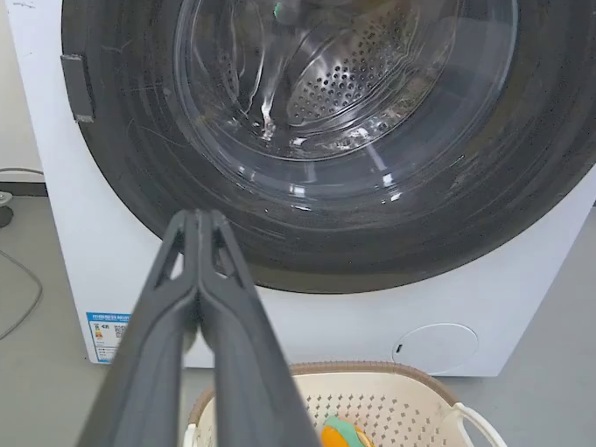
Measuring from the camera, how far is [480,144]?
0.452 metres

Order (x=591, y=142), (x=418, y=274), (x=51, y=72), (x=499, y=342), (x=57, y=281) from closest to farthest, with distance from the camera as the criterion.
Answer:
(x=51, y=72), (x=591, y=142), (x=418, y=274), (x=499, y=342), (x=57, y=281)

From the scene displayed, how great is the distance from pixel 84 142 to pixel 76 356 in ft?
1.381

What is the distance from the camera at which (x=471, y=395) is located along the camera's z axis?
2.320 feet

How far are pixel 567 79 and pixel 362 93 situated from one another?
17.4cm

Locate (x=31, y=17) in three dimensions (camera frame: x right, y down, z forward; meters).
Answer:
(-0.237, -0.186, 0.335)

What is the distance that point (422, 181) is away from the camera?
1.587 feet

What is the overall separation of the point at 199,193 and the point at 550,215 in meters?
0.388

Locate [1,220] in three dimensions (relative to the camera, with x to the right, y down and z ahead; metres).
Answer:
(-0.708, -0.001, 0.914)

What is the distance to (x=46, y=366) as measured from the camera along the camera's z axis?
0.638 m

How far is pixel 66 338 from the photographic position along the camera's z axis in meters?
0.687

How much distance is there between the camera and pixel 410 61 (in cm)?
45.4

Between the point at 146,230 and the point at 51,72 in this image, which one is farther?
the point at 146,230

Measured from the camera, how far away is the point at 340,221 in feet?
1.610

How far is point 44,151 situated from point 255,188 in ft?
0.774

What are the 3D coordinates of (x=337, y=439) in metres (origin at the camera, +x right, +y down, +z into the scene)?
(0.042, 0.248, 0.522)

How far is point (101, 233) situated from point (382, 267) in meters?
0.323

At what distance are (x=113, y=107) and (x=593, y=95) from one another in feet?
1.387

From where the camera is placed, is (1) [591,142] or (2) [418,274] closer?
(1) [591,142]

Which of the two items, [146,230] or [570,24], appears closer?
[570,24]

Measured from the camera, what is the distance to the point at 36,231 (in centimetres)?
91.7

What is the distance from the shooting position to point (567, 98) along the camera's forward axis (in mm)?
412

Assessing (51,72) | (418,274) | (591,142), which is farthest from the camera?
(418,274)
